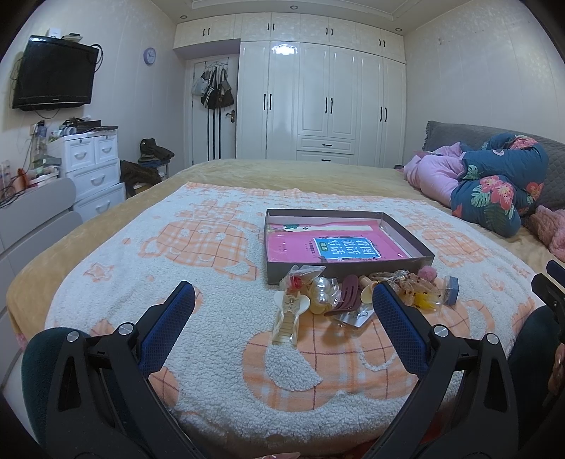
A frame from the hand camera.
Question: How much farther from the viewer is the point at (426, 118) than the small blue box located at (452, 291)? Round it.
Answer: roughly 181 cm

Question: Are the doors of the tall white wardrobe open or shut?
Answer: Shut

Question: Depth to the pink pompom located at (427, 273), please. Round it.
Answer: roughly 29 cm

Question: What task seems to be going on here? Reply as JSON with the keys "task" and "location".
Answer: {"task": "sorting small items into a box", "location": "bed"}

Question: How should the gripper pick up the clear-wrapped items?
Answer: Gently, with a light squeeze

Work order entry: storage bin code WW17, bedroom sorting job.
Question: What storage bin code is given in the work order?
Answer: WW17

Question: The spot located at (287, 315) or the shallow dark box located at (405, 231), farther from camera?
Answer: the shallow dark box

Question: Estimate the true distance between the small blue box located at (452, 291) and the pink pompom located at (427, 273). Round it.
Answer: roughly 5 cm

